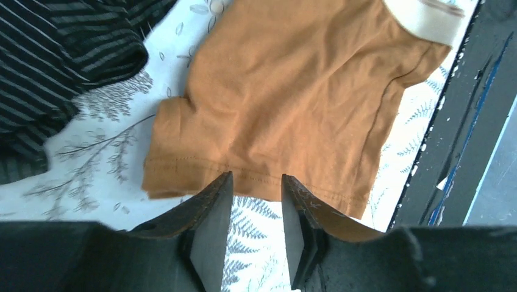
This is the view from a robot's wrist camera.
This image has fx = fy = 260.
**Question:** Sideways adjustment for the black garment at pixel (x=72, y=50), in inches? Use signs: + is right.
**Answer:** -3.1

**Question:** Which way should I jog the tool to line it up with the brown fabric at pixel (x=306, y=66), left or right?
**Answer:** right

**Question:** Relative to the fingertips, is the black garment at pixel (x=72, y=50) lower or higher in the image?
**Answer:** higher

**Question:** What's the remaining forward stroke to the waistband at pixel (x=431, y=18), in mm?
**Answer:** 140

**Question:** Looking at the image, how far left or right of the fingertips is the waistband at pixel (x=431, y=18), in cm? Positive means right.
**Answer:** +14.5

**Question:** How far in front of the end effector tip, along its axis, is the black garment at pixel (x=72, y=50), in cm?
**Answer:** 2.5

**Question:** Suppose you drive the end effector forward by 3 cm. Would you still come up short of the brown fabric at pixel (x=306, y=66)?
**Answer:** yes

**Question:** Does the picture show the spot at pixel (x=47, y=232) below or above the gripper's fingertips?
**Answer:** below

